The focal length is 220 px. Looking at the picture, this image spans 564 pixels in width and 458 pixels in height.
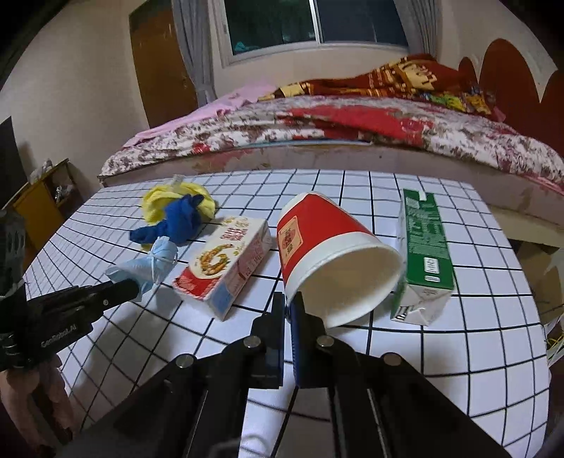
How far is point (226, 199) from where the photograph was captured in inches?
13.53

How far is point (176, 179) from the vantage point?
258 millimetres

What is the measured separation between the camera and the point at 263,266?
0.223 meters

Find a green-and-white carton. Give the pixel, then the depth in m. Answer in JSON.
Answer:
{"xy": [423, 247], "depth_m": 0.135}

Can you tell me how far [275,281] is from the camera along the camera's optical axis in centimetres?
20.5

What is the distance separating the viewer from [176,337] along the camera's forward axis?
0.555 ft

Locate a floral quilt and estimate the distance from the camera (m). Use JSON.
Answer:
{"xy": [353, 137], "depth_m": 0.380}

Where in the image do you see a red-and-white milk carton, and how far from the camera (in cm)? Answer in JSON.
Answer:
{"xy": [226, 261], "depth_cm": 18.6}

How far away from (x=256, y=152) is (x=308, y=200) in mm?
351

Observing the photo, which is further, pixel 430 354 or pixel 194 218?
pixel 194 218

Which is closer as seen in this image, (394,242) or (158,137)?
(394,242)

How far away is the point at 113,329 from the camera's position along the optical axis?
0.575 ft

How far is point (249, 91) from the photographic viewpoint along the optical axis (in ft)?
4.129

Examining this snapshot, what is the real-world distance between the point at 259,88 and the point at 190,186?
4.543 feet

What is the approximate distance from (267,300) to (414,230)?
0.458 feet

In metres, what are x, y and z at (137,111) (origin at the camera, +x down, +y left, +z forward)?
(-1.584, 1.766, 1.789)

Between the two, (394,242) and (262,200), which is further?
(262,200)

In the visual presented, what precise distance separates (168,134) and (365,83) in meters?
1.162

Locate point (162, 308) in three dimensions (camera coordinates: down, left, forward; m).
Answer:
(0.070, 0.130, 0.197)

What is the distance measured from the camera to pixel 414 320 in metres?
0.140
